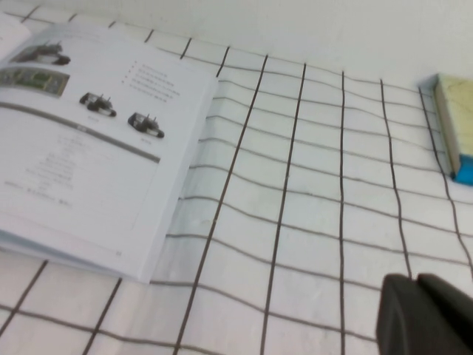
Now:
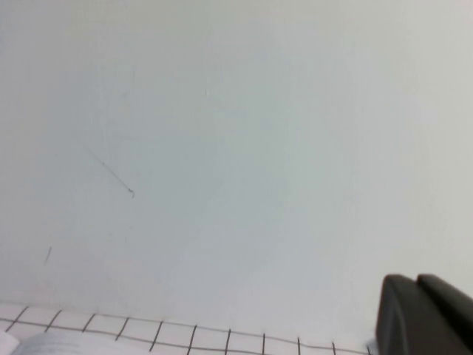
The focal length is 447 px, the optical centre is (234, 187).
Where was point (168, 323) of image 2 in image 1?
[198, 40]
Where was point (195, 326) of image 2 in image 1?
[228, 47]
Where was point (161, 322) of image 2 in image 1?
[190, 38]
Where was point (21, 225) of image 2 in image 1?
out of view
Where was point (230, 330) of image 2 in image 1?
[267, 55]
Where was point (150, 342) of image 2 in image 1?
[179, 54]
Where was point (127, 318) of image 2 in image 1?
[152, 30]
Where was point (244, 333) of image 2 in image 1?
[284, 59]
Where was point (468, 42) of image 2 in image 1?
out of view
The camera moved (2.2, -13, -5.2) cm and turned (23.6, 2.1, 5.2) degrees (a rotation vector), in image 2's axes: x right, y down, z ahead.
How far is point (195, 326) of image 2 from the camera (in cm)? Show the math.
Match in image 1: (228, 47)
Lens distortion: small
Corrected for the turn = (228, 47) rotated by (-23.6, -2.1, -5.2) degrees = (208, 237)
Parallax in y = 237 − 326 = -89 px
Pixels from centre = 237 − 187 = 50 px
Depth = (focal length × move down − pixels from centre × move ahead) ÷ parallax = (447 × (-13) − 50 × (-5.2)) ÷ (-89) = (-5811 − (-260)) ÷ (-89) = -5551 ÷ (-89) = 62.4 cm
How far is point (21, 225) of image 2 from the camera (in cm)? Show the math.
Match in image 1: out of view, so can't triangulate
Depth ≈ 61.4 cm
